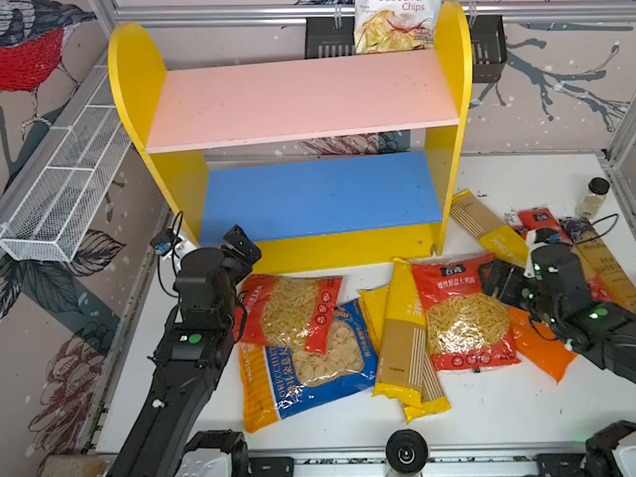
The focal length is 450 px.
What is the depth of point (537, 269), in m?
0.67
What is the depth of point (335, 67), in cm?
85.5
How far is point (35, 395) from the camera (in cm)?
74.9
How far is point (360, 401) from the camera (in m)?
0.83
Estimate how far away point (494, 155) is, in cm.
127.1
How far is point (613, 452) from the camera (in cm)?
63.8
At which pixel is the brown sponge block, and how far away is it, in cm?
(74, 472), 71.9 cm
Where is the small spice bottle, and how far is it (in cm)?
(592, 201), 104.9 cm
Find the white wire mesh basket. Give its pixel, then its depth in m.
(47, 221), 0.712 m
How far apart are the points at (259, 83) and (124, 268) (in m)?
0.55
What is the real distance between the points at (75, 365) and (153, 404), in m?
0.47
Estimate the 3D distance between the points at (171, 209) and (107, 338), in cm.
36.0
